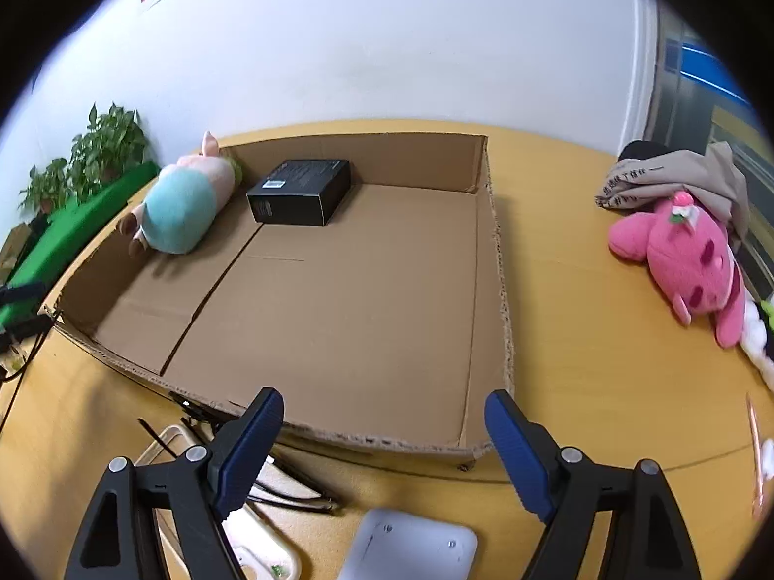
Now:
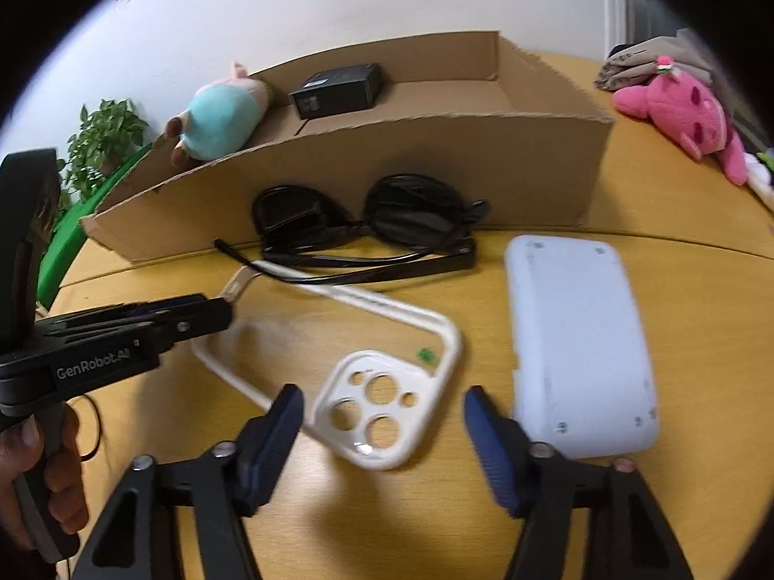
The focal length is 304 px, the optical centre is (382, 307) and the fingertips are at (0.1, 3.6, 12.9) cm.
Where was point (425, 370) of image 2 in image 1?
[274, 579]
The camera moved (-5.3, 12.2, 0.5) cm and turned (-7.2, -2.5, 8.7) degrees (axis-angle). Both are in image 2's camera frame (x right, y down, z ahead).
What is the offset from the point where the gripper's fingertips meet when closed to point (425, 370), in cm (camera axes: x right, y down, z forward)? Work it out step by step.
Same point in image 1: (274, 579)
Lens distortion: too large to triangulate
Estimated depth ≈ 13.4 cm
Right of the camera = (x − centre x) × depth / focal length = (425 − 382) × 13.4 / 304 = 1.9 cm
Down from the camera = (y − centre y) × depth / focal length = (370 − 307) × 13.4 / 304 = 2.8 cm
From the fingertips = (right, down, depth) − fingertips = (1.9, 2.8, 13.4) − (0.1, 3.6, 12.9) = (1.8, -0.8, 0.5) cm
If I closed now, would that point be between the fingertips? maybe
